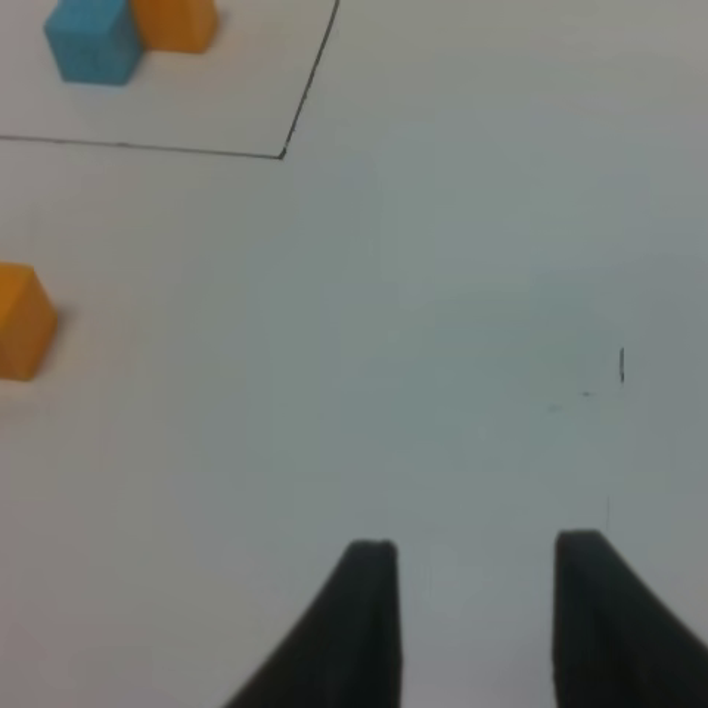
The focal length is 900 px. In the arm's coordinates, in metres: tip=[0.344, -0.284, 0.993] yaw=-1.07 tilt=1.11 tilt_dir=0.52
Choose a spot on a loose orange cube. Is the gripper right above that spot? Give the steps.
Loose orange cube: at (6, 317)
Going straight down, the gripper lands: below the image
Error right in the image: about -0.195 m
Error up in the image: about 0.231 m
Image right, in the arm's axes = (cos(yaw), sin(yaw)) = (cos(-1.07), sin(-1.07)) = (0.480, -0.877)
Image up, in the arm's axes = (-sin(yaw), cos(yaw)) = (0.877, 0.480)
Move = error right * image right + error up * image up = -0.195 * (0.480, -0.877) + 0.231 * (0.877, 0.480) = (0.109, 0.282) m
New position = tip + move = (0.344, -0.284) + (0.109, 0.282) = (0.453, -0.002) m
Distance to move = sqrt(0.109^2 + 0.282^2) = 0.302 m
Lined up (within 0.02 m)? 0.302 >= 0.02, so no
